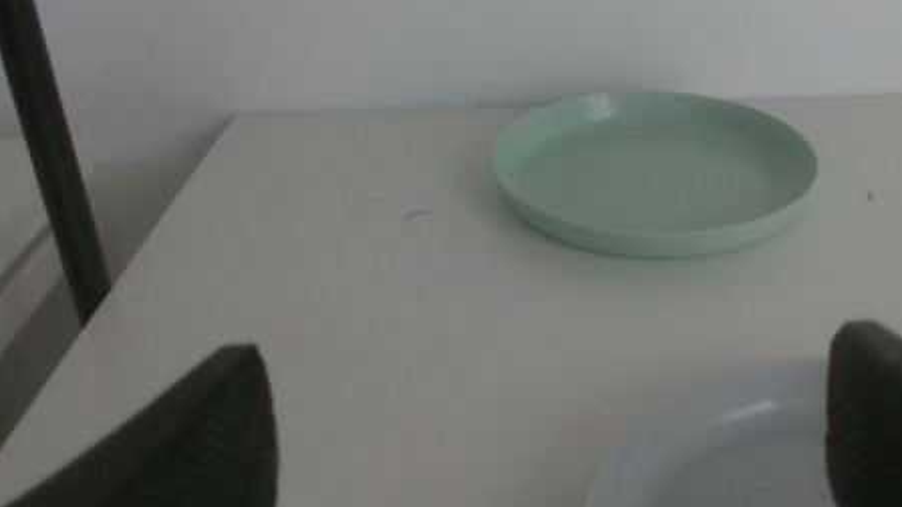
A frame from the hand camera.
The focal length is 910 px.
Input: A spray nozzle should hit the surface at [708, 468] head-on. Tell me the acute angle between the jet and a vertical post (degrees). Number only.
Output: 1
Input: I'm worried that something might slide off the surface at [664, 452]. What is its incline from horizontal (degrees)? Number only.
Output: 28
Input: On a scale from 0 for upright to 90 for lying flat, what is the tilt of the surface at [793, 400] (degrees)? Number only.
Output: 52
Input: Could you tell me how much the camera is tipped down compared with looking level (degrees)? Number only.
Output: 31
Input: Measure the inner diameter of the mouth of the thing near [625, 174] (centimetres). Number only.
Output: 17.8
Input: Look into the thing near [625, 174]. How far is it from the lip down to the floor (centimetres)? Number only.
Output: 1.6
